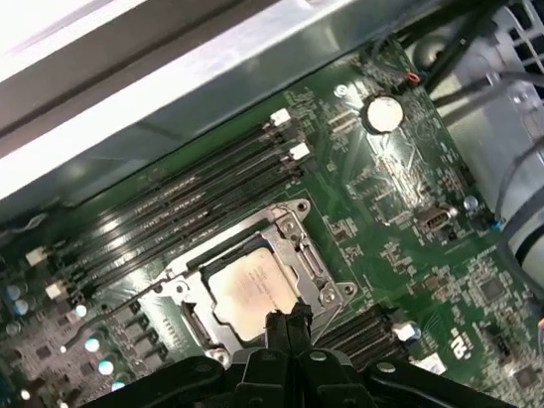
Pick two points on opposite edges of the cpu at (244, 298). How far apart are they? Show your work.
Physical size ≈ 4.5 cm
Endpoints: (218, 318), (282, 271)
Size in pixels = sqrt((282 - 218)^2 + (318 - 271)^2) = 79 px
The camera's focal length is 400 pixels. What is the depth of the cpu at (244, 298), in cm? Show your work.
Distance = focal length * physical size / size in pixels = 400 * 4.5 / 79 = 22.8 cm
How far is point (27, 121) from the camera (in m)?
0.072
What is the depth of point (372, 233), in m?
0.230
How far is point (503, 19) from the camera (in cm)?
23.2
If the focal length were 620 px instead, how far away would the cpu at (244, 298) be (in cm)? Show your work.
Distance = focal length * physical size / size in pixels = 620 * 4.5 / 79 = 35.3 cm
